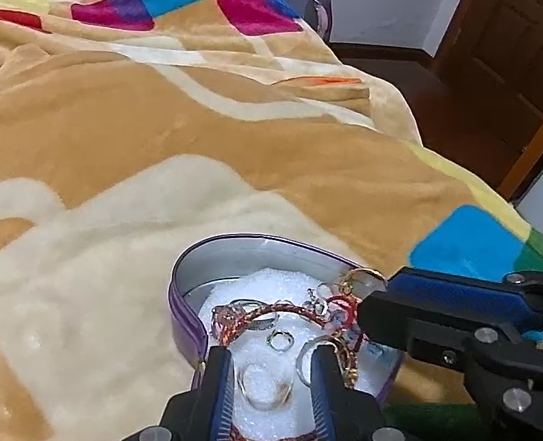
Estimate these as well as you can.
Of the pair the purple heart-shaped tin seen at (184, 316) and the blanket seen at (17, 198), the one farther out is the blanket.
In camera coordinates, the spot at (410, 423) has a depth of 150mm.
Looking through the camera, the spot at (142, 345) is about 165mm away.
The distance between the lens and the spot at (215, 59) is 501mm.
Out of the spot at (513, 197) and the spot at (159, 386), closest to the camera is the spot at (159, 386).
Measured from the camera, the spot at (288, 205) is 236mm away.
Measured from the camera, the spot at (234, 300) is 171mm away.
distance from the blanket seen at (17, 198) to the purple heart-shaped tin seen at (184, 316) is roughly 117mm
